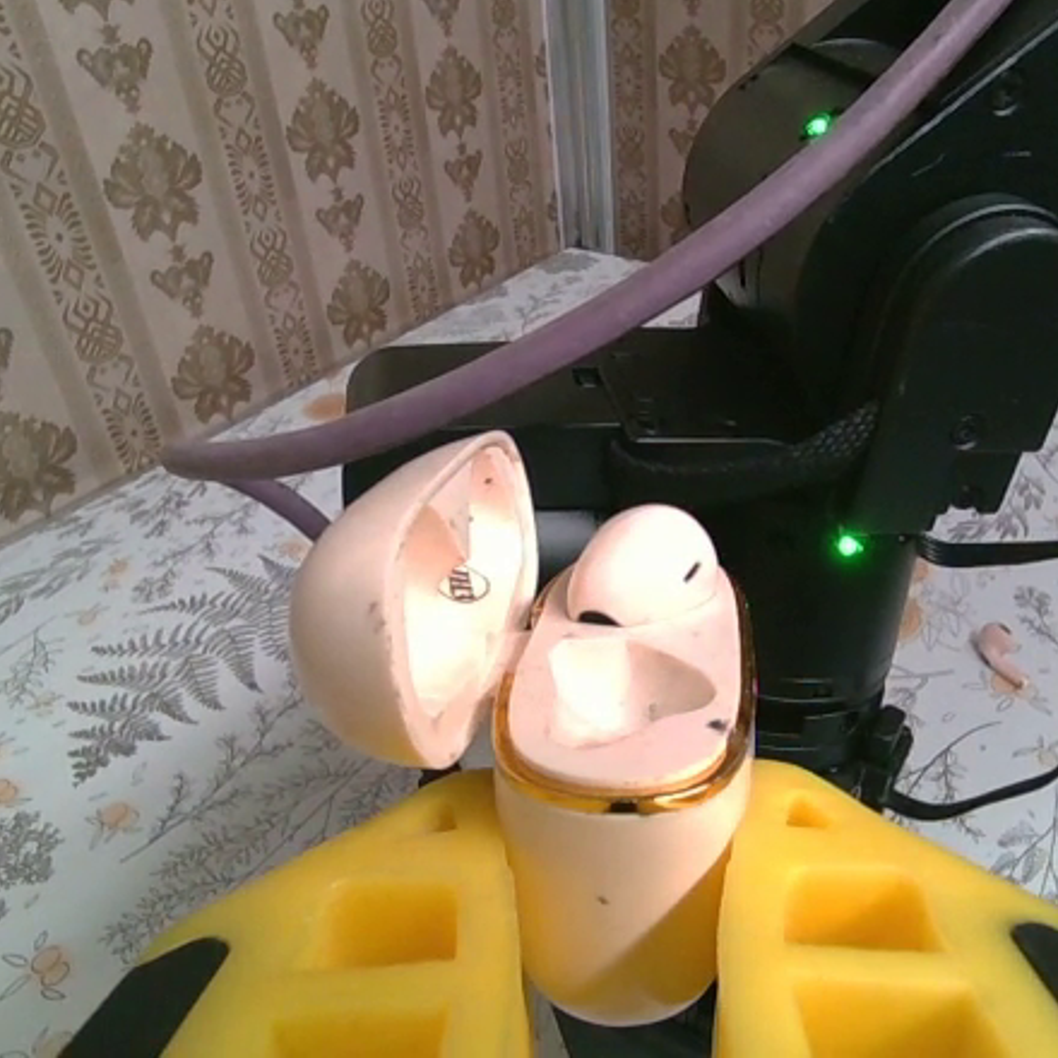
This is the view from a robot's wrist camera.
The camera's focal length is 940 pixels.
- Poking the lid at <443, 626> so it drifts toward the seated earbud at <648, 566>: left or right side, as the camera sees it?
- left
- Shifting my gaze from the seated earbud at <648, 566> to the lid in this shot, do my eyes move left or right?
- left
